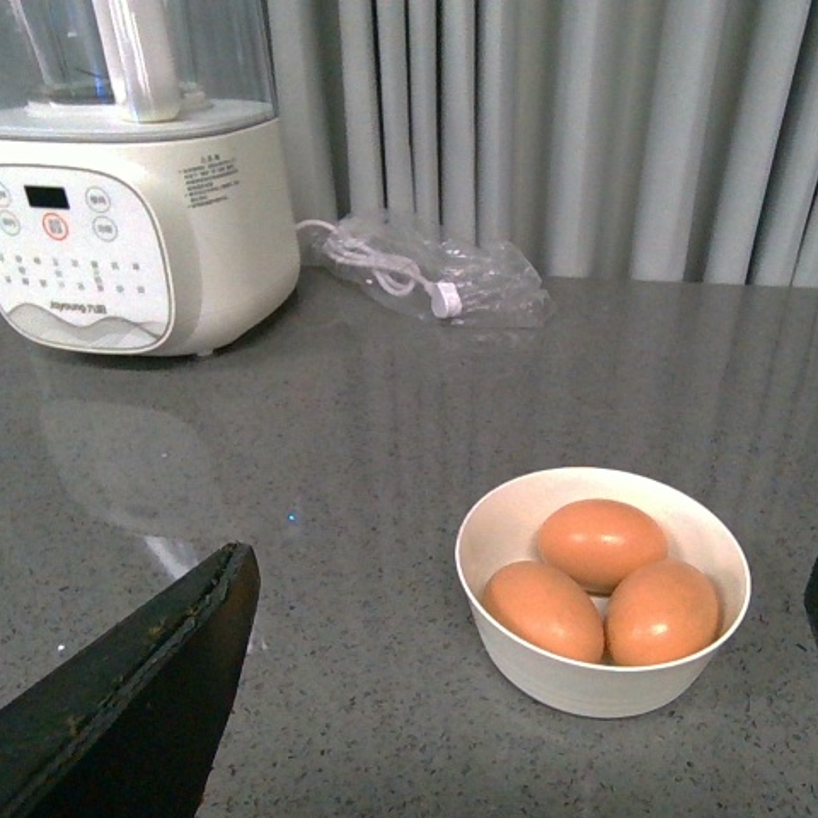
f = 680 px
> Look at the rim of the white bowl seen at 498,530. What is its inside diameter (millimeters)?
107 mm.
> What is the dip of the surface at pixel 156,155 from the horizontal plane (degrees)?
76 deg.
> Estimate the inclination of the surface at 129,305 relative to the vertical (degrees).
0 deg.
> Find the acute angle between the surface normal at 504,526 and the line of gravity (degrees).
67 deg.
